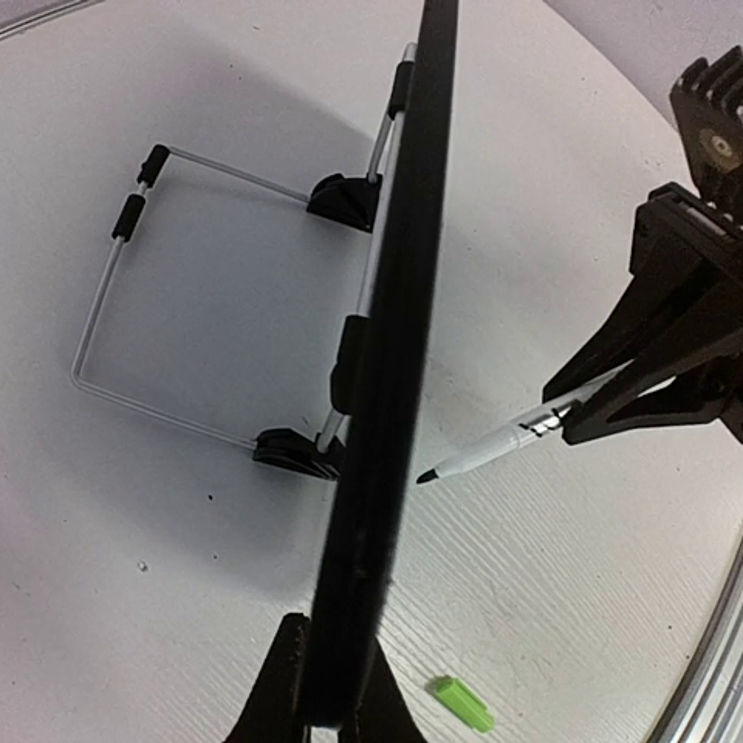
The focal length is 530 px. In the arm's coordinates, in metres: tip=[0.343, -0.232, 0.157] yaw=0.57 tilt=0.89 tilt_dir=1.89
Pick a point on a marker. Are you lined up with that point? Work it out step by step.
Marker: at (545, 418)
Where the gripper would land, going straight down: (232, 596)
Error right in the picture ~ 0.084 m
Error up in the picture ~ 0.059 m
Picture right, in the arm's axes = (cos(yaw), sin(yaw)) = (cos(0.57), sin(0.57)) = (0.842, 0.540)
Picture up, in the arm's axes = (-sin(yaw), cos(yaw)) = (-0.540, 0.842)
Move = error right * picture right + error up * picture up = 0.084 * (0.842, 0.540) + 0.059 * (-0.540, 0.842) = (0.039, 0.095) m
Target = tip + move = (0.343, -0.232) + (0.039, 0.095) = (0.382, -0.137) m
Length of the move = sqrt(0.039**2 + 0.095**2) = 0.103 m
Lined up (within 0.02 m)? 0.103 >= 0.02, so no
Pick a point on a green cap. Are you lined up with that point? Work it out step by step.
Green cap: at (452, 689)
Where the gripper would land, going straight down: (232, 596)
Error right in the picture ~ 0.116 m
Error up in the picture ~ -0.054 m
Picture right, in the arm's axes = (cos(yaw), sin(yaw)) = (cos(0.57), sin(0.57)) = (0.842, 0.540)
Picture up, in the arm's axes = (-sin(yaw), cos(yaw)) = (-0.540, 0.842)
Move = error right * picture right + error up * picture up = 0.116 * (0.842, 0.540) + (-0.054) * (-0.540, 0.842) = (0.127, 0.017) m
Target = tip + move = (0.343, -0.232) + (0.127, 0.017) = (0.470, -0.215) m
Length of the move = sqrt(0.127**2 + 0.017**2) = 0.128 m
Lined up (within 0.02 m)? 0.128 >= 0.02, so no
